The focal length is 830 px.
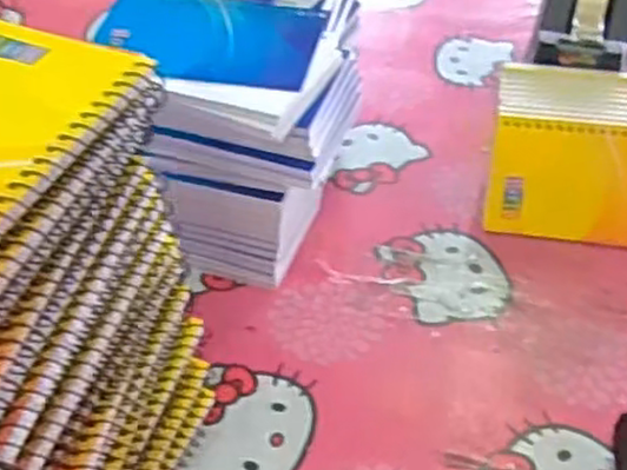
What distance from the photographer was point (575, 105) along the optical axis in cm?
52.7

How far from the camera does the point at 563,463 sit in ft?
1.404

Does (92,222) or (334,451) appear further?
(334,451)

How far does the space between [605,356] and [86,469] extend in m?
0.304

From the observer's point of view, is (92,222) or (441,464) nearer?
(92,222)

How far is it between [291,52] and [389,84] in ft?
0.770

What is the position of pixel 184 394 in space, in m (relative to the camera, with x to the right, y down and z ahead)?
(-0.066, 0.081, 0.421)

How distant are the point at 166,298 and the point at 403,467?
0.157 metres

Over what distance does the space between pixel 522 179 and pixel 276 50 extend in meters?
0.183

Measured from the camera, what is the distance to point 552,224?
0.540 metres

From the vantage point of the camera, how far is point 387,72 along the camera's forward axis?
69.0 cm

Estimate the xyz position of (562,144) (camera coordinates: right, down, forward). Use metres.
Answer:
(0.154, -0.056, 0.519)

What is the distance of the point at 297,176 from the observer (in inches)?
18.06

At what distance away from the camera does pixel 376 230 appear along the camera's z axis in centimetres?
55.4

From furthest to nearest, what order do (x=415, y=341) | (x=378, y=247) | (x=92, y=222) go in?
(x=378, y=247) → (x=415, y=341) → (x=92, y=222)

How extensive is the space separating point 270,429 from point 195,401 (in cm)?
4.7

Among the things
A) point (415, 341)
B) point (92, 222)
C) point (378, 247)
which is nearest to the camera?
point (92, 222)

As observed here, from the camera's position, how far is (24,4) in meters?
0.793

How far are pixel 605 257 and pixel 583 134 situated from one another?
3.19 inches

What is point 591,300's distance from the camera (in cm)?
50.9

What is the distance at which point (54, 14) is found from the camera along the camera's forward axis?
0.774 m

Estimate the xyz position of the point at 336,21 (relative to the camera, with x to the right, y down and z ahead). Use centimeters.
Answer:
(1.5, -13.8, 53.7)
